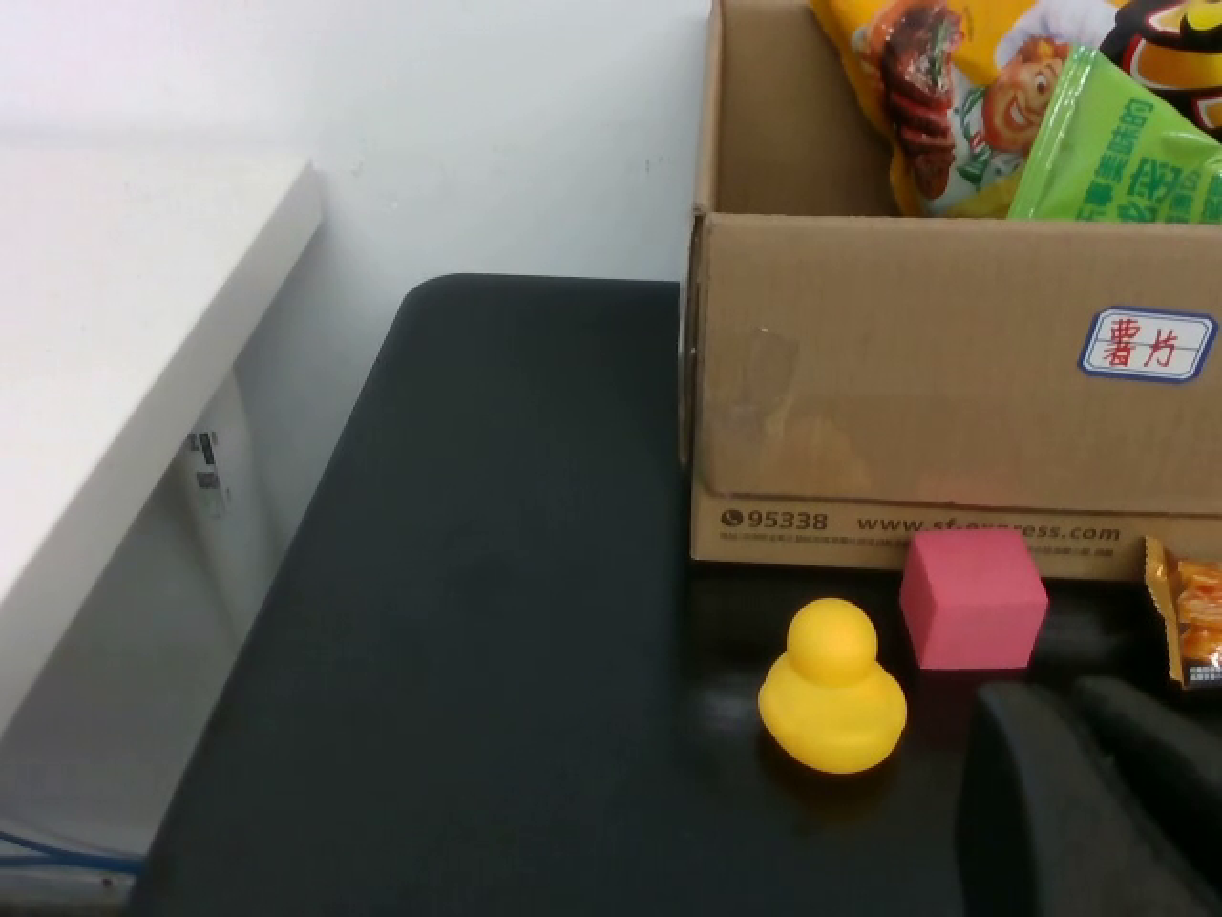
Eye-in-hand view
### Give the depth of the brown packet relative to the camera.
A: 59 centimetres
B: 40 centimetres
B

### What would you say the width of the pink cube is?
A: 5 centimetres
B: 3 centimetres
A

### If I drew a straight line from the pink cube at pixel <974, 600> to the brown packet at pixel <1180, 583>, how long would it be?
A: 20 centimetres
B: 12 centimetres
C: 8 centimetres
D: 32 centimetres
C

